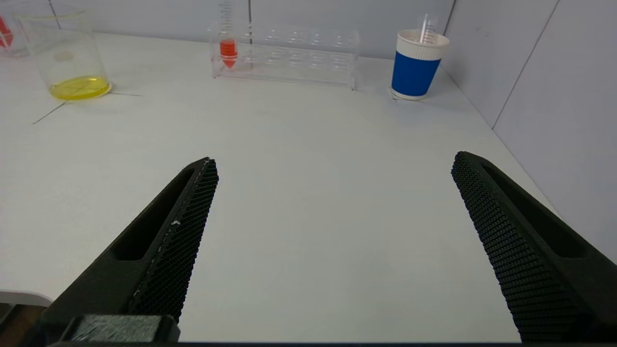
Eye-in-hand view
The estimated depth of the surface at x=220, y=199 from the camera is 301 mm.
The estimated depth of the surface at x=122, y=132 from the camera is 375 mm.
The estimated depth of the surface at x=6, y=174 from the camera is 305 mm.
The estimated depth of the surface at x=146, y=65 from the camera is 533 mm.
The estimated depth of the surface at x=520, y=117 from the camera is 397 mm.
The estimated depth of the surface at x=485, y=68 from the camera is 484 mm.
